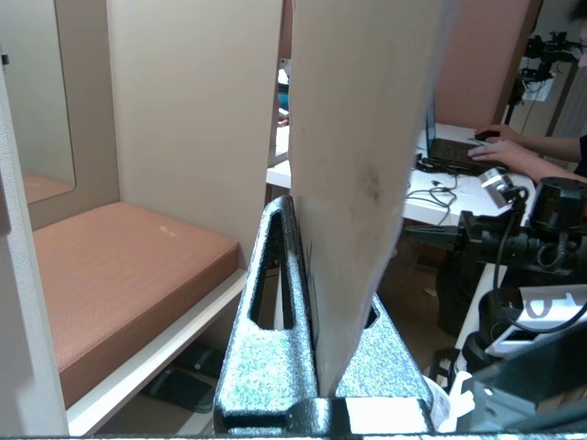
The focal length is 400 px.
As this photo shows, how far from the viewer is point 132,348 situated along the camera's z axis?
726 millimetres

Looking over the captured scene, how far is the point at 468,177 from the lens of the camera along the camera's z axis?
1.042 metres

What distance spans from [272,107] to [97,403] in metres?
0.672

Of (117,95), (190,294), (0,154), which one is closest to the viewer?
(0,154)

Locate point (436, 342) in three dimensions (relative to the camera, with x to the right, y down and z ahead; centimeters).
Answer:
(53.3, 45.9, 152.8)

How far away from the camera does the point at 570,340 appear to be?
29.9cm

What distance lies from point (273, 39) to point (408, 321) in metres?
1.207

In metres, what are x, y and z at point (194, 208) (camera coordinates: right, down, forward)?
(-0.273, -0.033, 1.076)

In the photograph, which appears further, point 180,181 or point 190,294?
point 180,181

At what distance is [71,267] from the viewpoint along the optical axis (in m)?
0.805

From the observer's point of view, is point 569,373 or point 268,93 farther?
point 268,93

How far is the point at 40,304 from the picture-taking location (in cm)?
36.0

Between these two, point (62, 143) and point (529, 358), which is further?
point (62, 143)

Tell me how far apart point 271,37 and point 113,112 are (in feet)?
1.708

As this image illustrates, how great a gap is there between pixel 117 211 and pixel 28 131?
0.327 m

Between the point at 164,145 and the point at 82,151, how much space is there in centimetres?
22.0

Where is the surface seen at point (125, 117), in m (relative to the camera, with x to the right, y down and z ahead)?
(-0.466, -0.284, 1.069)

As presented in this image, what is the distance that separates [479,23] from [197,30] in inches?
46.77

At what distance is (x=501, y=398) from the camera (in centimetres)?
32.5

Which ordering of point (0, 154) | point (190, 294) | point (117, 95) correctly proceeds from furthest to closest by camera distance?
point (117, 95), point (190, 294), point (0, 154)

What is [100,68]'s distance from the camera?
3.303 feet

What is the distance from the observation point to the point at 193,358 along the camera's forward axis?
117.5cm

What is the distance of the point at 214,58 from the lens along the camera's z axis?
0.903 meters
